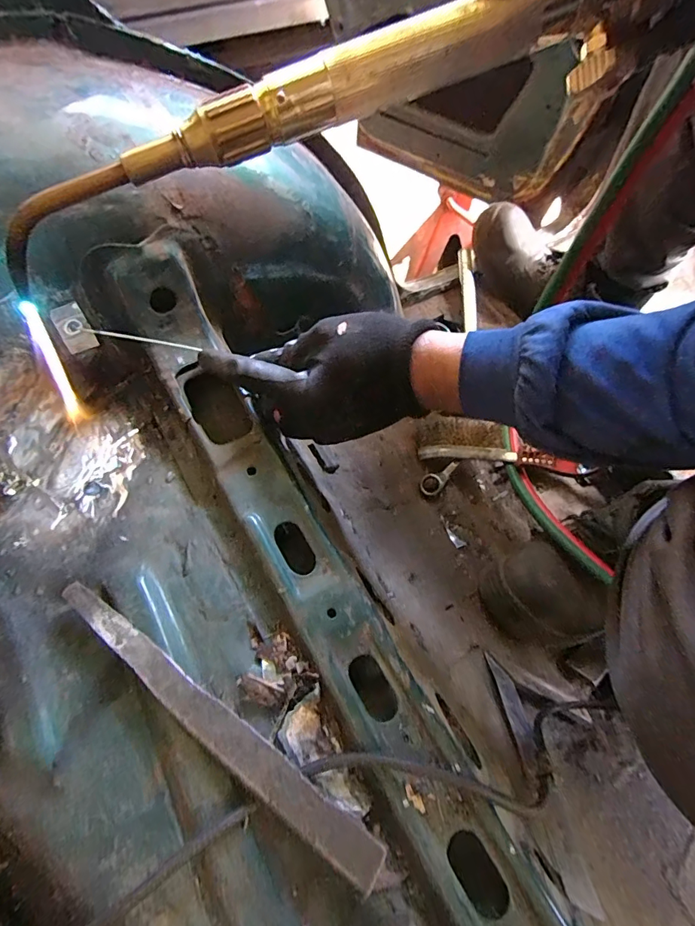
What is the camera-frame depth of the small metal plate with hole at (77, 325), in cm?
31.4
